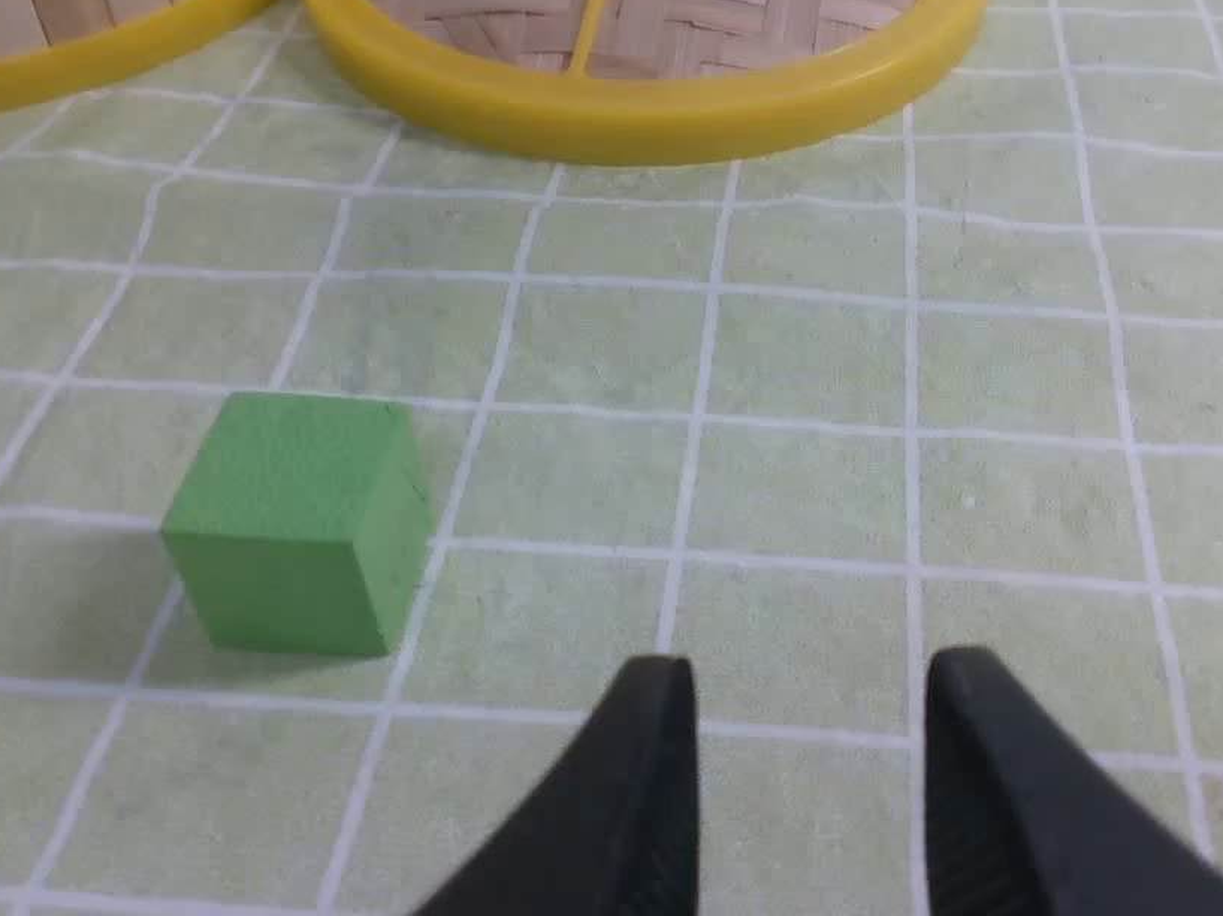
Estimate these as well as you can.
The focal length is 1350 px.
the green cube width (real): 2.0 inches
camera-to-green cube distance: 9.2 inches
